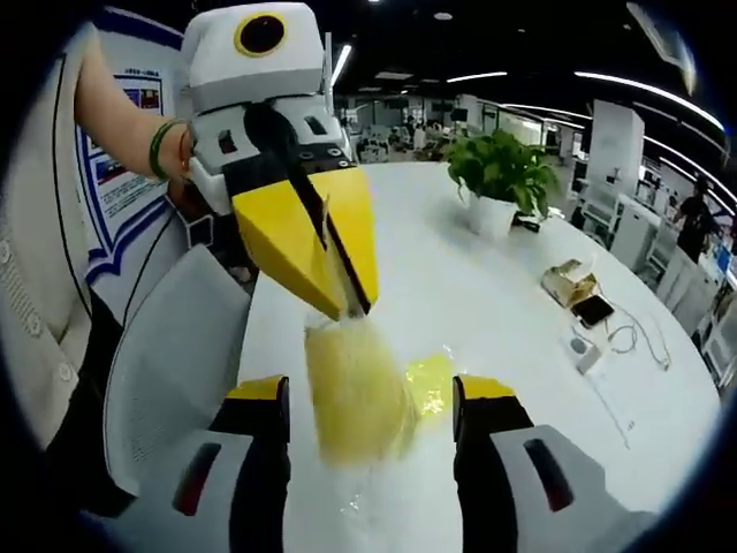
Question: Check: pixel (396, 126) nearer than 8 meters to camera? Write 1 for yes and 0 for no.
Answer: 1

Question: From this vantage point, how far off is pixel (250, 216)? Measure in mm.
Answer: 66 millimeters

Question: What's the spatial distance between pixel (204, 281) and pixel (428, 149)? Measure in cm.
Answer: 576 centimeters

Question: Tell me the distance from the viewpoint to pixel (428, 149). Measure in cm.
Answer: 505 centimeters

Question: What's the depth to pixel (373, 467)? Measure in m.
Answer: 0.22 meters

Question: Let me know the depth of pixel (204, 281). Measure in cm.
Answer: 37 centimeters

